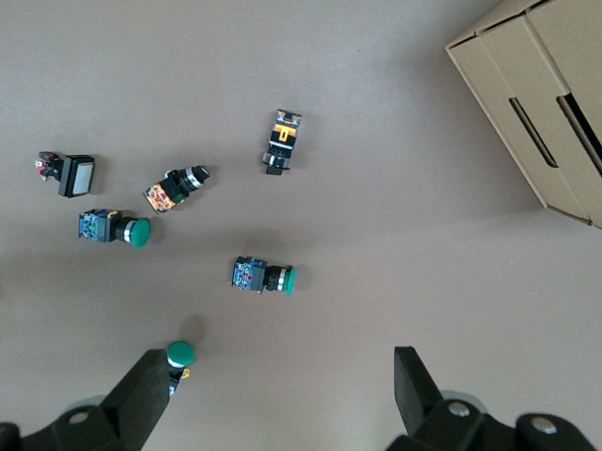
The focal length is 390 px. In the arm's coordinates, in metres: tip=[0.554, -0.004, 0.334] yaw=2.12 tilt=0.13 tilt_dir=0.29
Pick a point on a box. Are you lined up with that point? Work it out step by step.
Box: pixel (539, 63)
Going straight down, the gripper lands at: (304, 198)
Offset right in the picture: about 0.191 m
Offset up in the picture: about 0.138 m
Picture right, in the arm's axes = (cos(yaw), sin(yaw)) = (cos(2.12), sin(2.12)) = (-0.522, 0.853)
Picture up, in the arm's axes = (-sin(yaw), cos(yaw)) = (-0.853, -0.522)
Move = offset right * picture right + offset up * picture up = 0.191 * (-0.522, 0.853) + 0.138 * (-0.853, -0.522) = (-0.217, 0.091) m
Target = tip + move = (0.554, -0.004) + (-0.217, 0.091) = (0.337, 0.087) m
Distance to move = sqrt((-0.217)^2 + 0.091^2) = 0.235 m
Lined up (within 0.02 m)? 0.235 >= 0.02, so no
